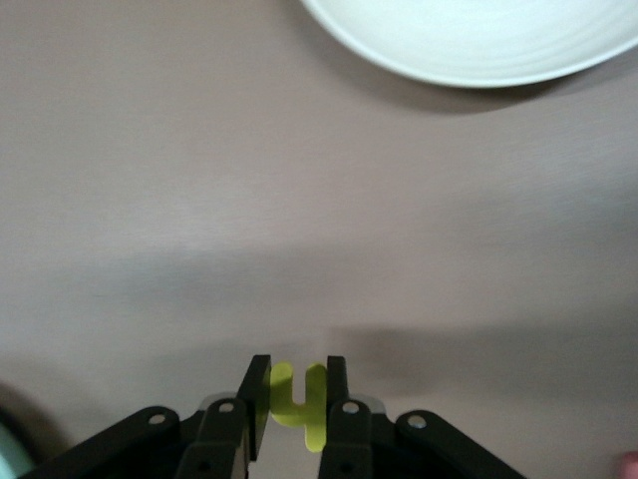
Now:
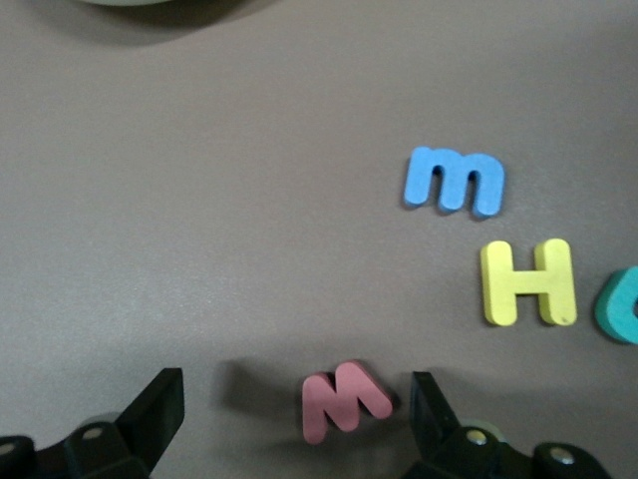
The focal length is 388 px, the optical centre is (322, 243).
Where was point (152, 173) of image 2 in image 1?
[466, 251]
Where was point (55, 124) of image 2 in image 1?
[356, 189]
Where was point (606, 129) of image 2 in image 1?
out of view
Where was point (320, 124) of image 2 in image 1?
out of view
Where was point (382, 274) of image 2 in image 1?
out of view
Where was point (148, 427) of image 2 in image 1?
on the gripper
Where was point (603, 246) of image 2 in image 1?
out of view
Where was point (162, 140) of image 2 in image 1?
[478, 219]
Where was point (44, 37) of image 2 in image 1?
[338, 93]
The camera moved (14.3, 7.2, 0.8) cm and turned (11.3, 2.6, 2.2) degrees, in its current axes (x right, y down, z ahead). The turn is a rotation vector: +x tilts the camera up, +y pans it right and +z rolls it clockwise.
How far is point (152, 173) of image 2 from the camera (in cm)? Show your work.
Same point in image 1: (466, 251)
Lens distortion: small
Without the rotation = (466, 251) rotated by (-11.3, -2.6, -2.2) degrees = (451, 323)
Disparity in x = 451 - 152 = 299 px
Pixels from centre = 451 - 322 = 129 px
Depth = (focal length * move right - pixels from centre * move ahead) / disparity = (388 * 14.3 - 129 * 0.8) / 299 = (5548.4 - 103.2) / 299 = 5445.2 / 299 = 18.2 cm
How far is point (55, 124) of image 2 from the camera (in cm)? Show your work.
Same point in image 1: (356, 189)
Lens distortion: small
Without the rotation = (356, 189) rotated by (-11.3, -2.6, -2.2) degrees = (337, 265)
Disparity in x = 337 - 55 = 282 px
Pixels from centre = 337 - 322 = 15 px
Depth = (focal length * move right - pixels from centre * move ahead) / disparity = (388 * 14.3 - 15 * 0.8) / 282 = (5548.4 - 12) / 282 = 5536.4 / 282 = 19.6 cm
